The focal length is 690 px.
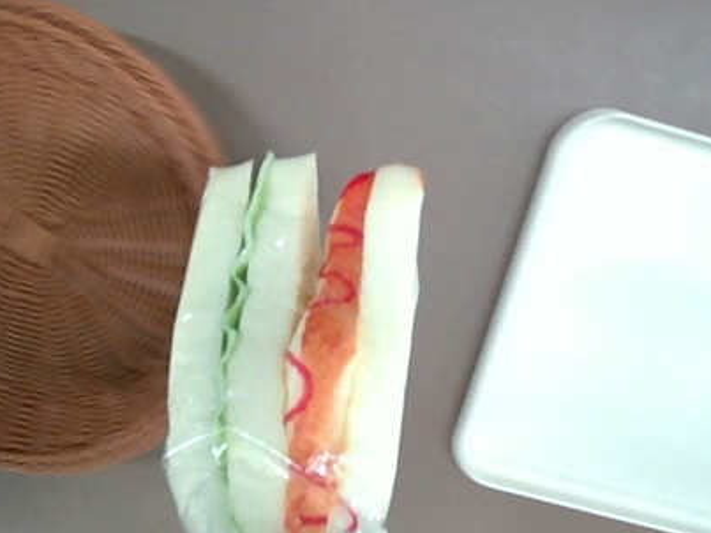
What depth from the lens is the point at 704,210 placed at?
1.418 ft

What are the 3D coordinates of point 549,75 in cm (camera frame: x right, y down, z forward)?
(11.9, -11.7, 42.3)

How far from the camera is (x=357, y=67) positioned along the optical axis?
16.92 inches

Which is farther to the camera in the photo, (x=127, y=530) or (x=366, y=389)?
(x=127, y=530)

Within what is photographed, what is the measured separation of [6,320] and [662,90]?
45.4cm

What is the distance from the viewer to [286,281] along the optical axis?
12.6 centimetres

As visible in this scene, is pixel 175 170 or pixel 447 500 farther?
pixel 447 500

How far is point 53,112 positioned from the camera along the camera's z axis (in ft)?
1.426

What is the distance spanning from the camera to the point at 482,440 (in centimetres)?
47.5

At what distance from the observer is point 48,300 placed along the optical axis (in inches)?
18.30

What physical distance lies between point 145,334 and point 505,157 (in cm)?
26.5

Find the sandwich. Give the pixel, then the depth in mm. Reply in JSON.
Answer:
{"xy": [291, 419], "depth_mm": 116}

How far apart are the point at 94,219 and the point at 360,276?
0.367 metres

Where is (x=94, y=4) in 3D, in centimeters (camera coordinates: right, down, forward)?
(-16.0, -16.1, 43.1)

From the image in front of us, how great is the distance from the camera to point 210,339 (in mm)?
124

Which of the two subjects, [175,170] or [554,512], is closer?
[175,170]

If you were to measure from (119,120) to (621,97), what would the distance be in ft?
1.019

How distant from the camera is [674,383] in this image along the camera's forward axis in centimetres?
45.7
